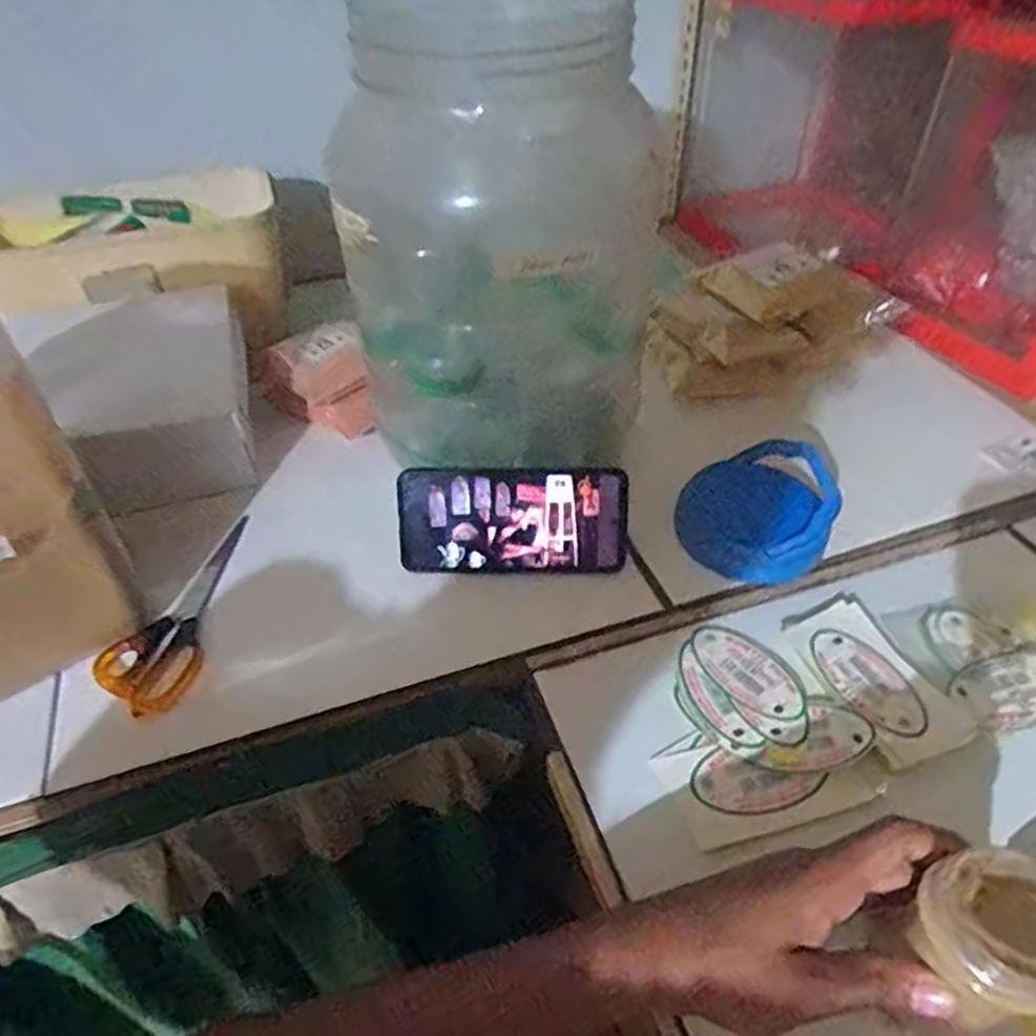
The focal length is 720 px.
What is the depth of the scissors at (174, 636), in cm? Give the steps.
Opposite edges: (92, 669), (249, 518)
Physical span parallel to the image plane: about 15.4 cm
Apparent span = sqrt((249 - 92)^2 + (669 - 518)^2) = 218 px
Depth = focal length * physical span / apparent span = 720 * 15.4 / 218 = 50.9 cm
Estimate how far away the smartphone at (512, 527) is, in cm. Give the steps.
Opposite edges: (398, 521), (627, 521)
Physical span parallel to the image plane: about 16.6 cm
Apparent span = 627 - 398 = 229 px
Depth = focal length * physical span / apparent span = 720 * 16.6 / 229 = 52.2 cm
